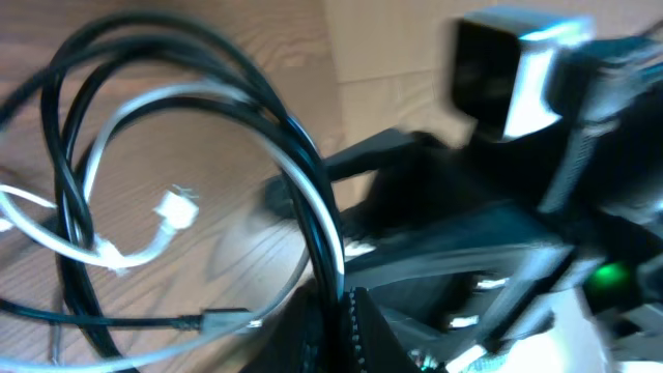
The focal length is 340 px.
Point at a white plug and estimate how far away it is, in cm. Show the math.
Location: (178, 210)
Opposite edges: (168, 223), (186, 198)
Span in pixels = √((186 − 168)² + (223 − 198)²) = 31 px
Physical span ≈ 3.3 cm
Depth = focal length × physical span ÷ span in pixels = 340 × 3.3 ÷ 31 = 36.2 cm
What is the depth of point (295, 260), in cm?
61.0
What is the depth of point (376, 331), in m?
0.068
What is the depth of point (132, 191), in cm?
31.2
